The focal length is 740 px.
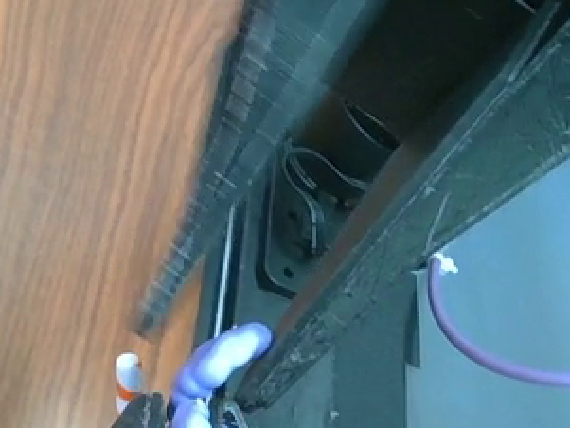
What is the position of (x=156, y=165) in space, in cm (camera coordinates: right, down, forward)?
(-7.1, -2.6, 40.7)

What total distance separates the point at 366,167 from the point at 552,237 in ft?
0.77

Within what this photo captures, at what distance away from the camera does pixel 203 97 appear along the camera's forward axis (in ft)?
1.50

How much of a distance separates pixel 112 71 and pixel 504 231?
0.31 metres

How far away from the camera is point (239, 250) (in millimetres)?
400

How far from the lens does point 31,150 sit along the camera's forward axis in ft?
1.20

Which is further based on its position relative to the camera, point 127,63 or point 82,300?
point 127,63

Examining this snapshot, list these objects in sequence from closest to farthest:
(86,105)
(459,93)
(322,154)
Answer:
(459,93)
(86,105)
(322,154)

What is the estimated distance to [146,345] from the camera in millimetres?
344

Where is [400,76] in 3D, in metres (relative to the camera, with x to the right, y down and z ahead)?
(0.024, -0.029, 0.164)

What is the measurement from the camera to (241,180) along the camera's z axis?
12.9cm

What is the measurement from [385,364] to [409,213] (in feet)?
1.00

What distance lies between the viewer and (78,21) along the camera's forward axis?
0.43 meters

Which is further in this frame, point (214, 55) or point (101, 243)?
point (214, 55)

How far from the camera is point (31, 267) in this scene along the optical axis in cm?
33.1

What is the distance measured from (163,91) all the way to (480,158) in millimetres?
338

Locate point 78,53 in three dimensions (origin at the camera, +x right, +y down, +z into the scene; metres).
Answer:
(-0.116, -0.089, 0.416)

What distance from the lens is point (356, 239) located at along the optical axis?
0.445 feet

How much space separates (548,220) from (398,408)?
259 mm

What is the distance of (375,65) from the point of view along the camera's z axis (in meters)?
0.17

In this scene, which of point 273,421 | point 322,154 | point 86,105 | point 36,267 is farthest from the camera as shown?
point 322,154

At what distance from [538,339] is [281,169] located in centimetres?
22.3

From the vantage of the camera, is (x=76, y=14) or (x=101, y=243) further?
(x=76, y=14)
